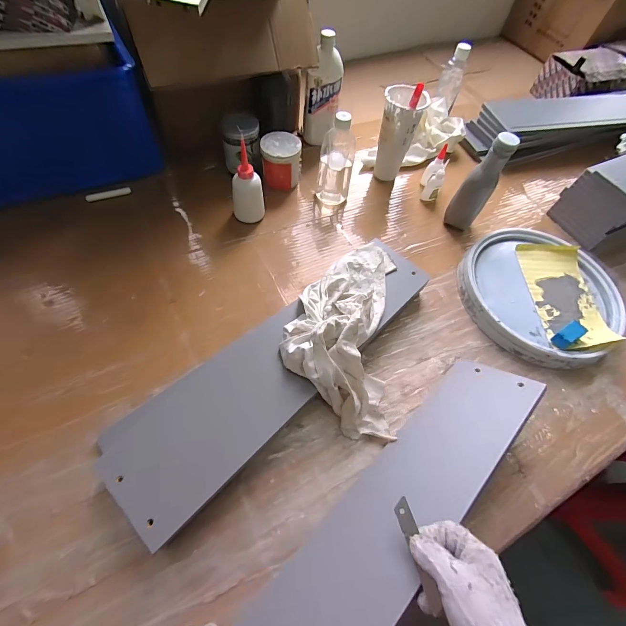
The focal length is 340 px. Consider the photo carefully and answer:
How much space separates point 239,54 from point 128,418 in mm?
674

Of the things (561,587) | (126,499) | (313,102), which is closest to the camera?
(126,499)

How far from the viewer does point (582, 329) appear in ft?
1.959

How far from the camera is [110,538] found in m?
0.413

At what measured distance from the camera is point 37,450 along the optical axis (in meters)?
0.454

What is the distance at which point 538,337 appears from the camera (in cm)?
61.0

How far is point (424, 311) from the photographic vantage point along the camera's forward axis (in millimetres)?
636

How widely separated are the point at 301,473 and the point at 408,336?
28.8cm

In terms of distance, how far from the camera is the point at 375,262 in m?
0.609

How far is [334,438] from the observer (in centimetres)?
50.1

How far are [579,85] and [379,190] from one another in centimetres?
78.8

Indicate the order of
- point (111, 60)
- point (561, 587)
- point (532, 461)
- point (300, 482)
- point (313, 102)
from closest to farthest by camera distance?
1. point (300, 482)
2. point (532, 461)
3. point (111, 60)
4. point (313, 102)
5. point (561, 587)

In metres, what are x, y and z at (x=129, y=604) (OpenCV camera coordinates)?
(-0.206, 0.328, 0.380)

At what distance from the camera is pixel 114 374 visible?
0.540m

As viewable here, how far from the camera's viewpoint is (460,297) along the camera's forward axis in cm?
66.2

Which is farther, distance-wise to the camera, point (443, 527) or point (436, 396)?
point (436, 396)

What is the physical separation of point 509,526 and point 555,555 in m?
1.095

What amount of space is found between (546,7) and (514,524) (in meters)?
1.743

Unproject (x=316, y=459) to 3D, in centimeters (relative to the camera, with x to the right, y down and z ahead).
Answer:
(0.5, 20.9, 48.3)

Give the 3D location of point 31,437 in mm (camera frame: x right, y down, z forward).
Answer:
(-382, 169, 460)

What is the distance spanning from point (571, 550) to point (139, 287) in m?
1.599

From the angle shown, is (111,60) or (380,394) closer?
(380,394)

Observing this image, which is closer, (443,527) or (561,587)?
(443,527)
